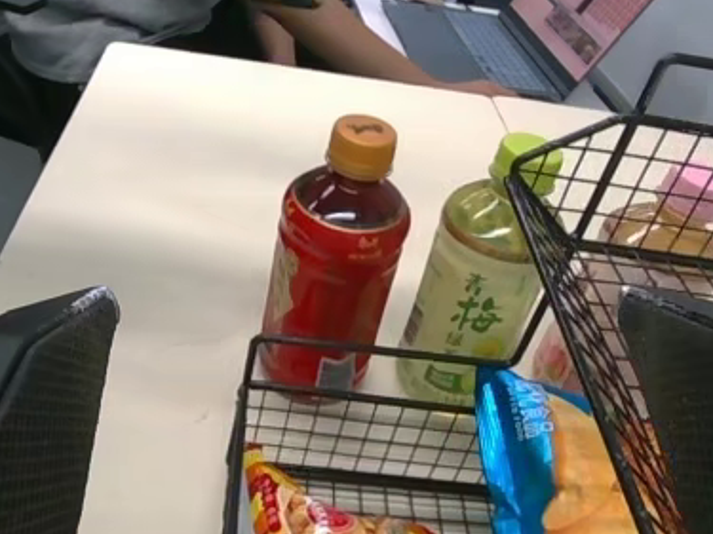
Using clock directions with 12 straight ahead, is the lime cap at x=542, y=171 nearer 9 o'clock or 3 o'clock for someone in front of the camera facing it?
9 o'clock
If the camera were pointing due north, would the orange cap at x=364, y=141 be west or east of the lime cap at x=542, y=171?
west
